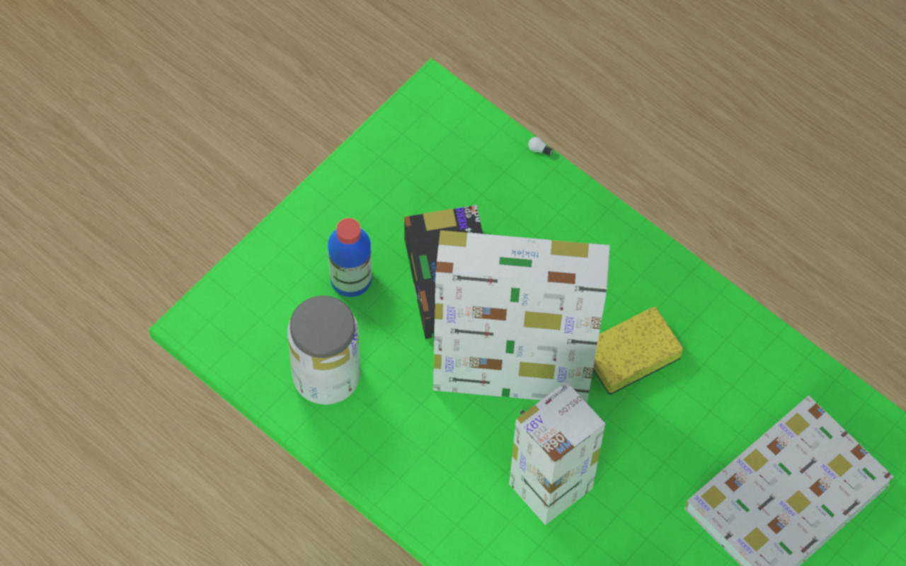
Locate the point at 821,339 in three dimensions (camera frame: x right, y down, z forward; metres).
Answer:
(0.609, 0.094, 3.717)

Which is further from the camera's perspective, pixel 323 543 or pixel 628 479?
pixel 323 543

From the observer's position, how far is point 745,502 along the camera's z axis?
2.741 metres

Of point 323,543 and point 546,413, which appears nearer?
point 546,413

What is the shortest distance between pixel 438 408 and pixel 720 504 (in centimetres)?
37.1

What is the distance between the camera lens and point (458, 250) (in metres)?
2.554

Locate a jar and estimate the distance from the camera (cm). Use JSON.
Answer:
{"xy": [324, 349], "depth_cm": 269.1}

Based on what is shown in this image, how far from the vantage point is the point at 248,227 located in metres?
3.794

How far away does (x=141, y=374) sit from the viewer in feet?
12.031

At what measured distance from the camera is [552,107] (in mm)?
3912

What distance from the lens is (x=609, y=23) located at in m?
3.993

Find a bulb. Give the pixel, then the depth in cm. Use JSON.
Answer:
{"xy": [540, 146], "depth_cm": 297.7}

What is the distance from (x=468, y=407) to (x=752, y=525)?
1.253 feet

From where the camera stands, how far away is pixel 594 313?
2599 mm

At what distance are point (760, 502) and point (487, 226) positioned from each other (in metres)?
0.515

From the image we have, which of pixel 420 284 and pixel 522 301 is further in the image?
pixel 420 284

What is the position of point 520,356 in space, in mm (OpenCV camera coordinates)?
(82, 89, 2719)

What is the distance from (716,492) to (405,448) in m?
0.387

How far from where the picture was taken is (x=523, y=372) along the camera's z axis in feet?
9.053
